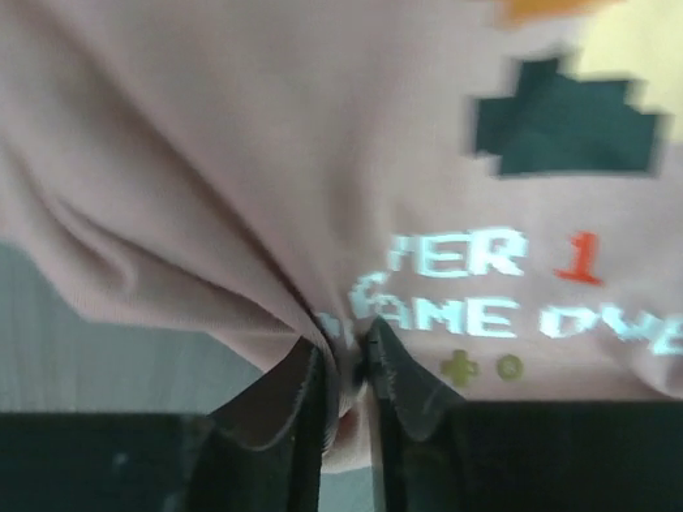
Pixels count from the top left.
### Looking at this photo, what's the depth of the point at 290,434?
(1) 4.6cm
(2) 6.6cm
(2)

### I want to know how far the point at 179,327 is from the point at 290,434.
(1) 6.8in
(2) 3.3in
(2)

